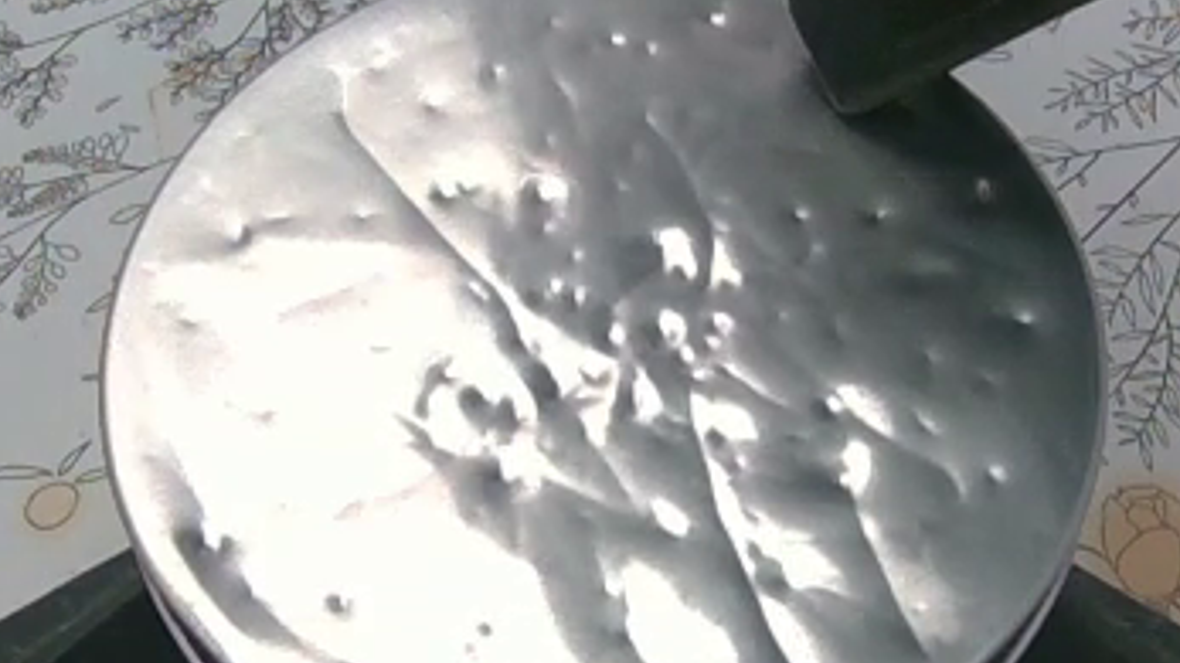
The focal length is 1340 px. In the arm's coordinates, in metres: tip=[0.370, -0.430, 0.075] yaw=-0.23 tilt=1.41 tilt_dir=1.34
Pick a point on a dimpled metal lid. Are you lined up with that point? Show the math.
Dimpled metal lid: pixel (603, 413)
Going straight down, the gripper lands at: (607, 568)
Gap right in the picture: about 0.000 m
Gap up in the picture: about -0.007 m (measured in the arm's xy plane; from this camera angle, the point appears above the landing spot)
Picture right, in the arm's axes = (cos(yaw), sin(yaw)) = (cos(-0.23), sin(-0.23)) = (0.974, -0.228)
Picture up, in the arm's axes = (-sin(yaw), cos(yaw)) = (0.228, 0.974)
Move = gap right * picture right + gap up * picture up = 0.000 * (0.974, -0.228) + (-0.007) * (0.228, 0.974) = (-0.002, -0.007) m
New position = tip + move = (0.370, -0.430) + (-0.002, -0.007) = (0.368, -0.437) m
Length of the move = sqrt((-0.002)^2 + (-0.007)^2) = 0.007 m
Lined up (within 0.02 m)? 0.007 < 0.02, so yes
